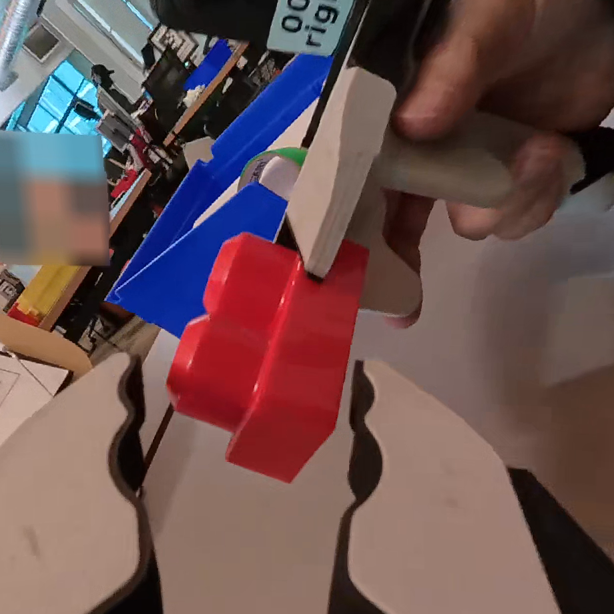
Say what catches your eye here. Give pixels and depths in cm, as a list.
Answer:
- brick [265, 368]: 12.3 cm

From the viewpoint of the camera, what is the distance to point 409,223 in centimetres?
23.5

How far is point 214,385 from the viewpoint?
123 millimetres

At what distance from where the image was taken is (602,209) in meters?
0.245

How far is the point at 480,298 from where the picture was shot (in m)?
0.280

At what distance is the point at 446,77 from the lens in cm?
17.0

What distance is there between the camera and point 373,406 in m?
0.106

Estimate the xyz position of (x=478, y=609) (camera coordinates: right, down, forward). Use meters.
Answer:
(0.022, 0.039, 0.064)

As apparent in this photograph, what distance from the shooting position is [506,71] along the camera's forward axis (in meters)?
0.202

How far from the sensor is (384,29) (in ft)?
0.542

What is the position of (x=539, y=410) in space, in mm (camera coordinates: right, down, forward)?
(86, 42, 209)
